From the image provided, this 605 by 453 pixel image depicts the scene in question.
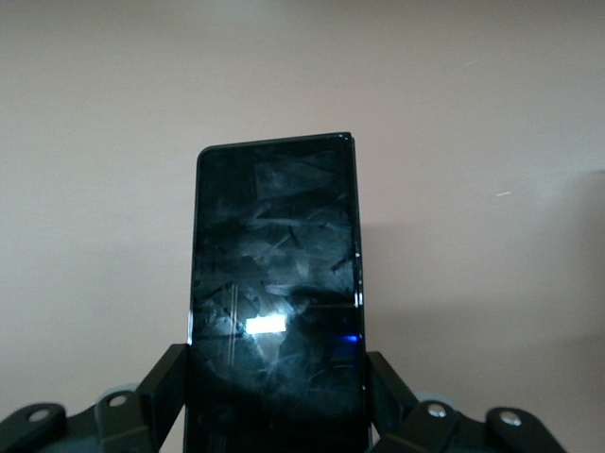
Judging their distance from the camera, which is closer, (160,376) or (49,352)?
(160,376)

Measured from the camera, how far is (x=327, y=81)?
13.85 inches

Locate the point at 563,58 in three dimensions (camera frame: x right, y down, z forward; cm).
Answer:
(25.7, -16.9, 35.9)

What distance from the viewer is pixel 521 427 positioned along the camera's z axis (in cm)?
9.8

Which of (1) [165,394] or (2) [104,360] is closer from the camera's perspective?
(1) [165,394]

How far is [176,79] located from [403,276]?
284mm

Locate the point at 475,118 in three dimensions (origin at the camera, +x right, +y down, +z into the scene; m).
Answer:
(0.165, -0.106, 0.352)

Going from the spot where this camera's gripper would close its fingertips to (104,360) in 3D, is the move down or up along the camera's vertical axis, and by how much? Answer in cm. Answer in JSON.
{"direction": "down", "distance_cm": 5.8}

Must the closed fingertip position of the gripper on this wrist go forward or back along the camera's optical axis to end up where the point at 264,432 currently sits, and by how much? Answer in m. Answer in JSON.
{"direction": "back", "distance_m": 0.030}

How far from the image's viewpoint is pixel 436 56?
0.36 metres

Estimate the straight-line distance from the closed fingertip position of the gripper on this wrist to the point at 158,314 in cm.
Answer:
20.4

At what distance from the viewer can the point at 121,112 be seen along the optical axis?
0.34 meters

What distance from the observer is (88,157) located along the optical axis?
0.34 m

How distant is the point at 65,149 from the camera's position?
0.34m

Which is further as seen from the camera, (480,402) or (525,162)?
(525,162)

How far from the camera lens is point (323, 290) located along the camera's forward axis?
14.3 cm

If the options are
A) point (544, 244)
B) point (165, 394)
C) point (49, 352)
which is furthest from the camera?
point (544, 244)

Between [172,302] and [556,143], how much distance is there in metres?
0.39

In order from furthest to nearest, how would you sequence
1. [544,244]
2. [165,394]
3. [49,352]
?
[544,244], [49,352], [165,394]

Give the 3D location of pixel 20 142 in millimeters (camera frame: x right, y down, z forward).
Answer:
(-266, -80, 339)

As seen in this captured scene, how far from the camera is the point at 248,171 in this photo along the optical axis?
0.526ft

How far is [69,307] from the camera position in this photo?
1.069 ft

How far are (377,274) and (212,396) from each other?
222 millimetres

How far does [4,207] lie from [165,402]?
1.049 ft

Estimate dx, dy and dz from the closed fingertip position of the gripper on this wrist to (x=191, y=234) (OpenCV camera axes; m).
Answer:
(-0.093, -0.054, 0.171)

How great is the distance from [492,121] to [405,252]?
0.15 m

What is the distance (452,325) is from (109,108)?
1.245 feet
